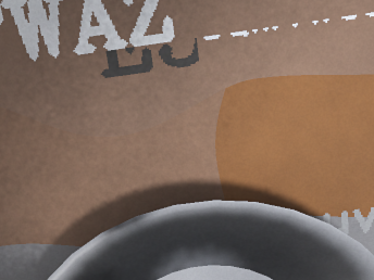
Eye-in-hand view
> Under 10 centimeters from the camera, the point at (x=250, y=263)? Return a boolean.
false
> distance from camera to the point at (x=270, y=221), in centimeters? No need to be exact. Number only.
17
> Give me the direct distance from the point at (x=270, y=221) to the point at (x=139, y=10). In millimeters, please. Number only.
94
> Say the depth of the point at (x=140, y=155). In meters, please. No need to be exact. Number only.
0.18
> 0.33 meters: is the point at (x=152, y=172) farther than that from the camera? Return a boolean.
false
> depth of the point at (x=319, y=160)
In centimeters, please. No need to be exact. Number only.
19
